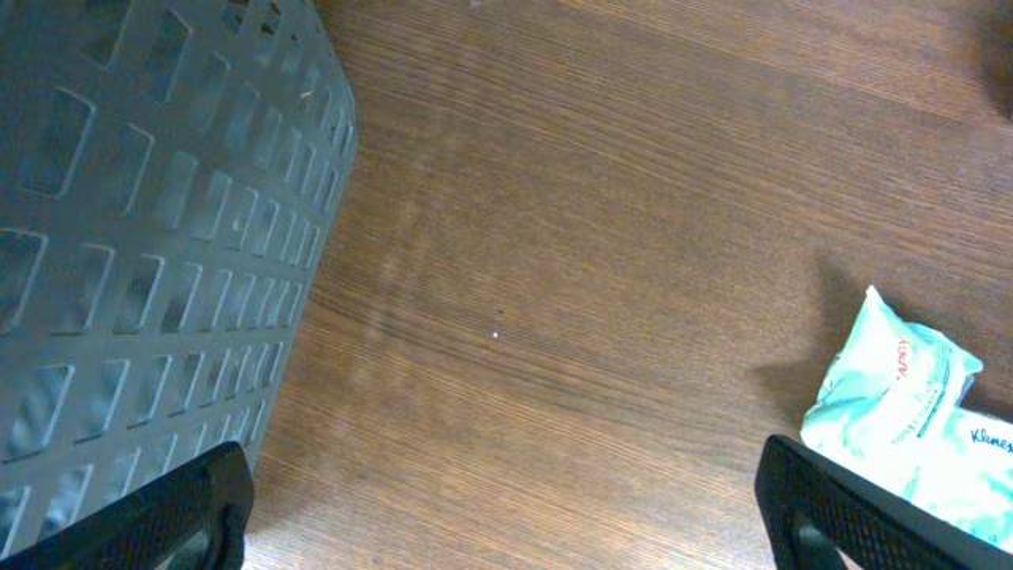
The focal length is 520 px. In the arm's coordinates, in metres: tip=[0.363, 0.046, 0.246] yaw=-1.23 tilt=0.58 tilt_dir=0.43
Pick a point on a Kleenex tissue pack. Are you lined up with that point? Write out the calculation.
Kleenex tissue pack: at (888, 426)
Where the gripper would land: (527, 383)
Error right in the image ≈ 0.212 m
Error up in the image ≈ -0.020 m
Image right, in the arm's axes = (cos(yaw), sin(yaw)) = (cos(-1.23), sin(-1.23)) = (0.334, -0.942)
Image up, in the arm's axes = (-sin(yaw), cos(yaw)) = (0.942, 0.334)
Move = error right × image right + error up × image up = 0.212 × (0.334, -0.942) + (-0.020) × (0.942, 0.334) = (0.052, -0.206) m
Target = tip + move = (0.363, 0.046) + (0.052, -0.206) = (0.415, -0.160) m
Distance to move = √(0.052² + (-0.206)²) = 0.212 m
Lined up (within 0.02 m)? 0.212 ≥ 0.02, so no
